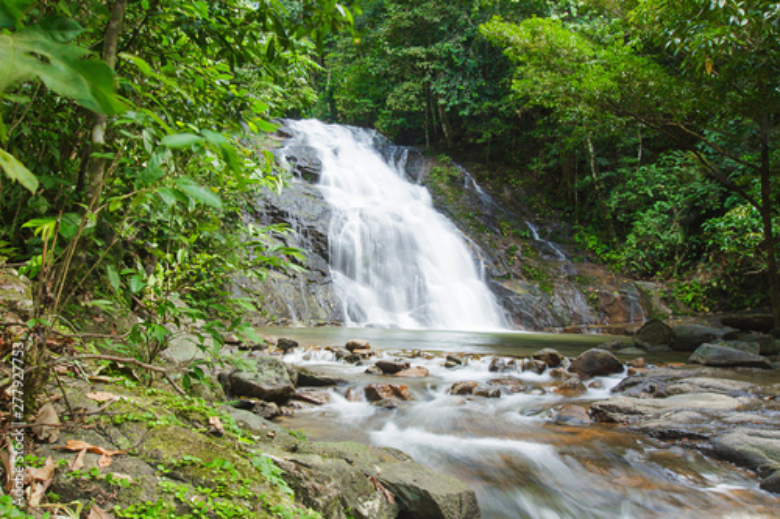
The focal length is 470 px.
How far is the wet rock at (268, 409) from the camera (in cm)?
471.1
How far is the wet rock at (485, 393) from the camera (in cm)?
634.0
